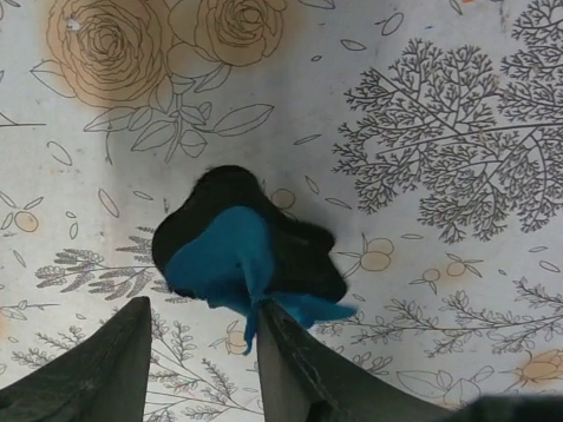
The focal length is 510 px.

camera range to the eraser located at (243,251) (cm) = 14.3
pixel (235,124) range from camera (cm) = 17.0
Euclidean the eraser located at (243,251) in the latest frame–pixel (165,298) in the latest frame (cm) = 7.5
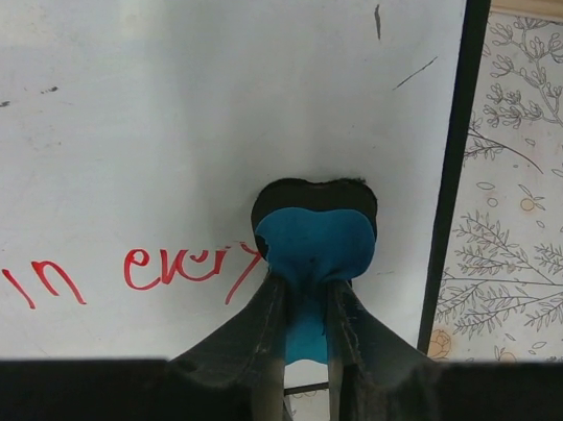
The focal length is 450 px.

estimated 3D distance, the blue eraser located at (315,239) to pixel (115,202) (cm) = 6.6
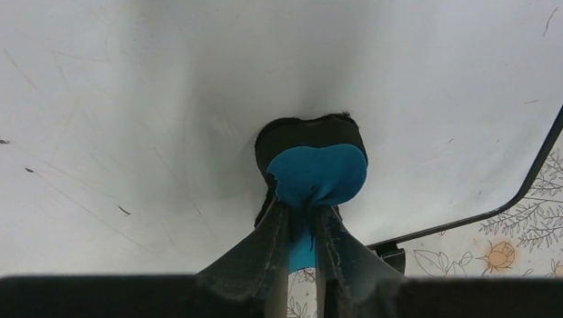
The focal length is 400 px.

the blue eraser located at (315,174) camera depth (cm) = 12.7
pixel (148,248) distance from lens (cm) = 17.8
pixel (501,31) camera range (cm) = 12.2
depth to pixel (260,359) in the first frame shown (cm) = 13.1
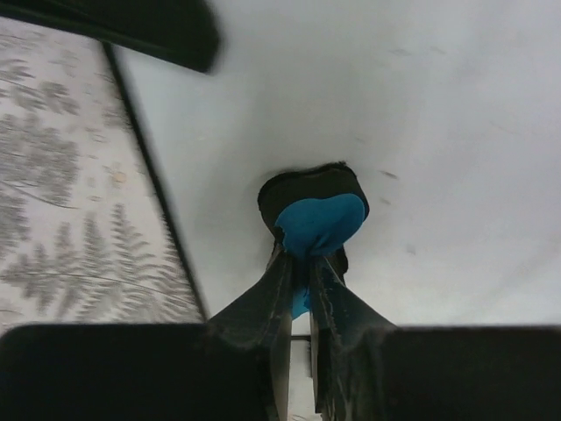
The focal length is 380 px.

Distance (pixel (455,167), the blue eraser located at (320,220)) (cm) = 5.8
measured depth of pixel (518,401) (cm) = 2.9
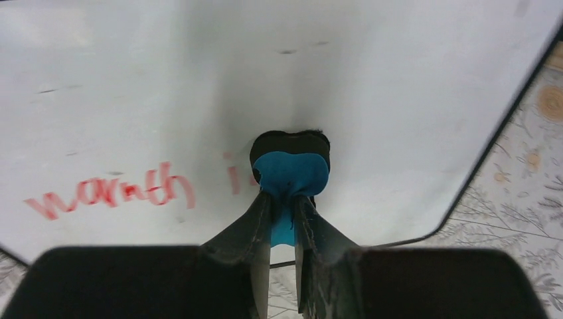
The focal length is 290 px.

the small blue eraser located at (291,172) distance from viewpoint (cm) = 12.8
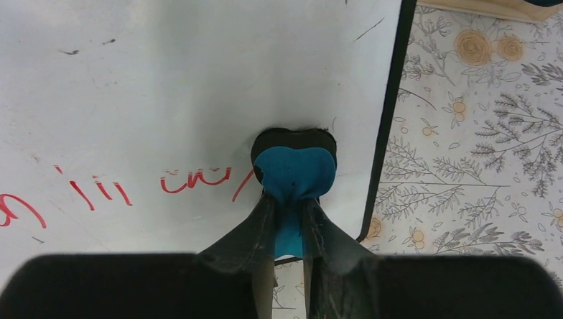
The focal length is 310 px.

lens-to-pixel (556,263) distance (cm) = 27.5
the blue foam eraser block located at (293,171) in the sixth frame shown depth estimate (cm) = 12.7
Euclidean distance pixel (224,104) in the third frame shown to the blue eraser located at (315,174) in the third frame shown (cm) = 3.7
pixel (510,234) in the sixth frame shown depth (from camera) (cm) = 27.7
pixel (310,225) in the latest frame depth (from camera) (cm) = 10.4
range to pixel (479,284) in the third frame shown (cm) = 3.3
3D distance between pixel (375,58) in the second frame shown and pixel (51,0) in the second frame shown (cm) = 7.8
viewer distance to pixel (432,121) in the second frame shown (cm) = 12.6
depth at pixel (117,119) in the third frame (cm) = 12.4
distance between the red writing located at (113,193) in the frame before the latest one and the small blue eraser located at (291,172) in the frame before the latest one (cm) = 9.5
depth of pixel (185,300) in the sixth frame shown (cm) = 3.3
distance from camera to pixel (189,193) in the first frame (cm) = 18.1
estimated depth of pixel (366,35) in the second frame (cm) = 11.2
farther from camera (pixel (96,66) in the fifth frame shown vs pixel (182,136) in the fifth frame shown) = pixel (182,136) in the fifth frame shown
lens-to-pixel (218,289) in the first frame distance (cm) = 14.6
